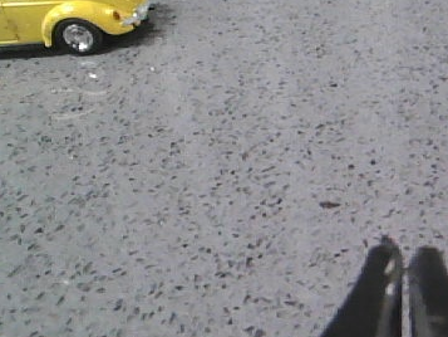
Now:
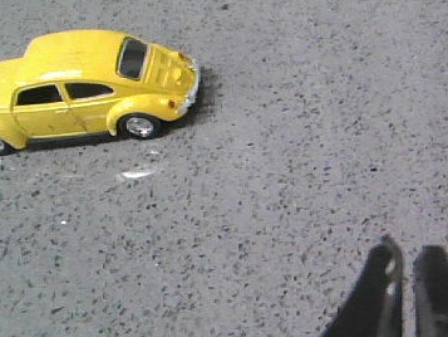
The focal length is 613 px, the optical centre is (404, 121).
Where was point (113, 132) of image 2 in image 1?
[48, 43]
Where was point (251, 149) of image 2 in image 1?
[199, 66]
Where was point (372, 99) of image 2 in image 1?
[337, 32]
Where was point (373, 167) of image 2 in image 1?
[333, 83]
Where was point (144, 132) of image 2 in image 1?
[83, 46]
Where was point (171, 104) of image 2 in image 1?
[116, 16]
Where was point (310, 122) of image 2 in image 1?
[268, 47]
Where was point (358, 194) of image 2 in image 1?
[314, 104]
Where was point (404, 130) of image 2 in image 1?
[370, 55]
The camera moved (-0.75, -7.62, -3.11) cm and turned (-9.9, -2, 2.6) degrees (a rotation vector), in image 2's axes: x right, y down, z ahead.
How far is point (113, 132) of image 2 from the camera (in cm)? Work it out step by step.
Same point in image 1: (48, 43)
Lens distortion: too large to triangulate
Depth by eye: about 28.6 cm
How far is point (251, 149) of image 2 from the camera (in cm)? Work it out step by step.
Same point in image 1: (199, 66)
Lens distortion: small
Corrected for the turn = (199, 66) rotated by (9.9, 2, -2.6) degrees = (212, -33)
Disparity in y = -33 - 149 = -182 px
Pixels from centre = -33 - 121 = -154 px
Depth = (focal length * move down - pixels from centre * move ahead) / disparity = (613 * (-7.62) - (-154) * (-3.11)) / (-182) = (-4671.06 - 478.94) / (-182) = -5150 / (-182) = 28.3 cm
